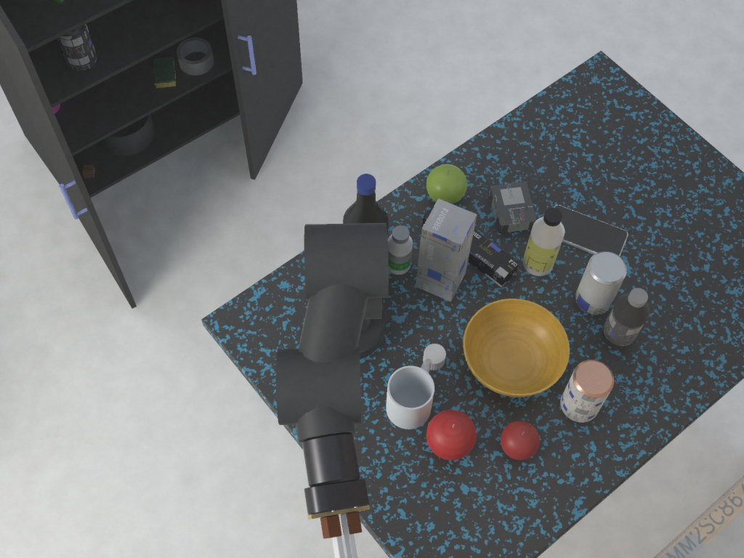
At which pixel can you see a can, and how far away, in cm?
(587, 391), 159.9 cm

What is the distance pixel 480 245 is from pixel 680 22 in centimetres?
182.4

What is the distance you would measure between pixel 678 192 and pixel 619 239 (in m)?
0.172

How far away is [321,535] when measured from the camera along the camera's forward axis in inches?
96.65

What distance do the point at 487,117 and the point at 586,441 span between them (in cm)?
158.1

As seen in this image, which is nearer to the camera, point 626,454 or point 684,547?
point 684,547

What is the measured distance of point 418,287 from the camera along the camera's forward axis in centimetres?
181.9

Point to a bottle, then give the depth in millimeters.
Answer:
(626, 319), 1677 millimeters

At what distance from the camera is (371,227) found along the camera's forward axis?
1.366m

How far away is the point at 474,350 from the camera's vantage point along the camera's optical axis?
174.3 cm

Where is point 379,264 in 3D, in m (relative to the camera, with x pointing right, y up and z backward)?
(0.010, 0.019, -1.341)

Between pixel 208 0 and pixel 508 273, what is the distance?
136.3 cm

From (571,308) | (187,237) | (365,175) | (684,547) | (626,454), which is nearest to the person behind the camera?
(684,547)

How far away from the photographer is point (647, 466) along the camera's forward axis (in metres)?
2.548

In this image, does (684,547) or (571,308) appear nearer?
(684,547)

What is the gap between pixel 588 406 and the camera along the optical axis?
5.359 feet

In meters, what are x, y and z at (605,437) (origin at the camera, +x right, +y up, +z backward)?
(0.394, -0.267, -1.692)

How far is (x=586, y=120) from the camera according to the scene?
2.008m

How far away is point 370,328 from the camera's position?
1.744 m
